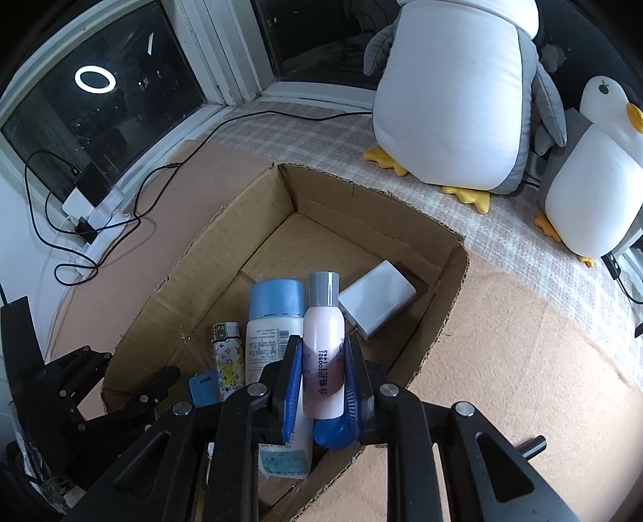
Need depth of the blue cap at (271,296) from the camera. roughly 0.17 m
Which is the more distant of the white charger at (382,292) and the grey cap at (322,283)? the white charger
